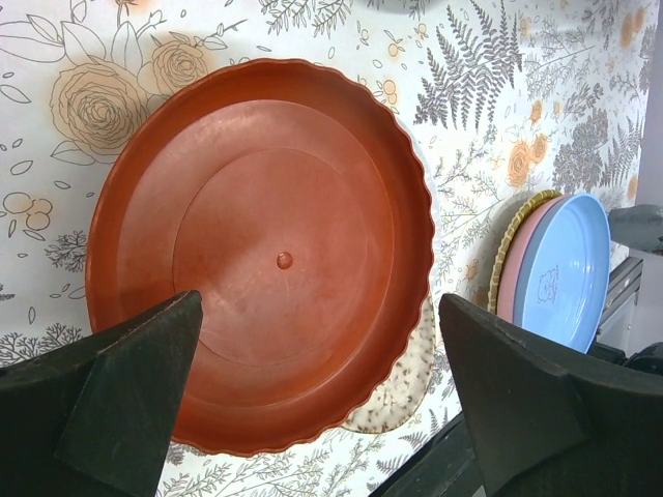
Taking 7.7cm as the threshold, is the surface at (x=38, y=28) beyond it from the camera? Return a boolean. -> True
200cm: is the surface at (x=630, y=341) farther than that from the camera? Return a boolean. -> False
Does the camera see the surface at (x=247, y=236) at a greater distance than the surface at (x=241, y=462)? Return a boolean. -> False
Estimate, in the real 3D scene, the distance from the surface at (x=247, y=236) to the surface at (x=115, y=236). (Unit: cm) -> 5.5cm.
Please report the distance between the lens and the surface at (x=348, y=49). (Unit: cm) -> 24.7cm.
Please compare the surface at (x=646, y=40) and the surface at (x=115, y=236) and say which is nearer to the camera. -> The surface at (x=115, y=236).
